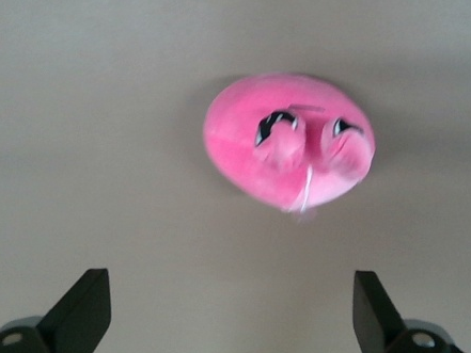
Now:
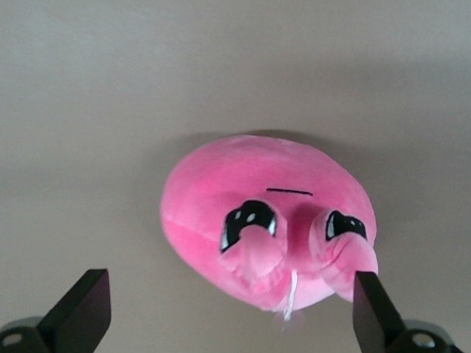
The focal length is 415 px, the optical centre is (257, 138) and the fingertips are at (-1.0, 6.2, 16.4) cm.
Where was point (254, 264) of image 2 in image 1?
[282, 146]
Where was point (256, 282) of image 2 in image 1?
[283, 161]
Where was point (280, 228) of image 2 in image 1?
[300, 128]
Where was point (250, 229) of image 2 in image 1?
[279, 124]
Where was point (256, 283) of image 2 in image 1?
[282, 162]
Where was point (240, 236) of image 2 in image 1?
[271, 131]
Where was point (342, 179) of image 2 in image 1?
[349, 104]
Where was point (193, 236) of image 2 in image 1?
[231, 145]
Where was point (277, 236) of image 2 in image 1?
[297, 131]
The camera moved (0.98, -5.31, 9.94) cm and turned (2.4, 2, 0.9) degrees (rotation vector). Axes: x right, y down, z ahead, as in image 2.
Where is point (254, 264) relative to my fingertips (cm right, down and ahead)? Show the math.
Match in image 1: (282, 146)
Lens distortion: small
With the camera's turn undone = (282, 146) rotated by (-2.4, -2, -0.9) degrees = (268, 163)
Shift in y = 163 − 264 = -101 px
Pixels from centre = 163 − 138 = 25 px
Depth = (focal length × move down − pixels from centre × move ahead) / shift = (415 × (-5.31) − 25 × 9.94) / (-101) = (-2203.65 − 248.5) / (-101) = -2452.15 / (-101) = 24.3 cm
Right of the camera = (x − centre x) × depth / focal length = (254 − 257) × 24.3 / 415 = -0.2 cm
Down from the camera = (y − centre y) × depth / focal length = (264 − 138) × 24.3 / 415 = 7.4 cm
From the fingertips = (right, down, depth) − fingertips = (-0.2, 7.4, 24.3) − (-1.0, 6.2, 16.4) = (0.8, 1.2, 7.9) cm
Between the fingers? no
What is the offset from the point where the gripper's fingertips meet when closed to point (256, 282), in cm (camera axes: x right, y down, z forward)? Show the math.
Match in image 1: (283, 161)
Lens distortion: small
With the camera's turn undone = (283, 161) rotated by (-2.4, -2, -0.9) degrees = (269, 178)
Shift in y = 178 − 282 = -104 px
Pixels from centre = 178 − 138 = 40 px
Depth = (focal length × move down − pixels from centre × move ahead) / shift = (415 × (-5.31) − 40 × 9.94) / (-104) = (-2203.65 − 397.6) / (-104) = -2601.25 / (-104) = 25.0 cm
Right of the camera = (x − centre x) × depth / focal length = (256 − 257) × 25.0 / 415 = -0.1 cm
Down from the camera = (y − centre y) × depth / focal length = (282 − 138) × 25.0 / 415 = 8.7 cm
From the fingertips = (right, down, depth) − fingertips = (-0.1, 8.7, 25.0) − (-1.0, 6.2, 16.4) = (0.9, 2.5, 8.6) cm
Between the fingers? no
